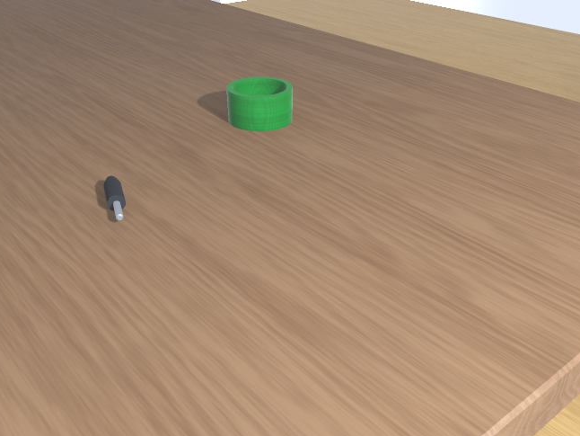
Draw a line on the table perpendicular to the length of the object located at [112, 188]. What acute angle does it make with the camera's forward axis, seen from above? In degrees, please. 71°
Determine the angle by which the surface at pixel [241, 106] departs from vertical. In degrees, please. 0°
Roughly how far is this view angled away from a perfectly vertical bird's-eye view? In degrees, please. 60°
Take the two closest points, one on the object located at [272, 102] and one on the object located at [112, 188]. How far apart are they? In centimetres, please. 11.8 cm
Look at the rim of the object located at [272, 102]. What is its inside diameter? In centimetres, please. 4.1 cm
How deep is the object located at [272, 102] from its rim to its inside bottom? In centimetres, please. 2.4 cm
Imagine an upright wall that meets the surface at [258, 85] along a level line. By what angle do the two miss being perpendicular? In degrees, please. 90°
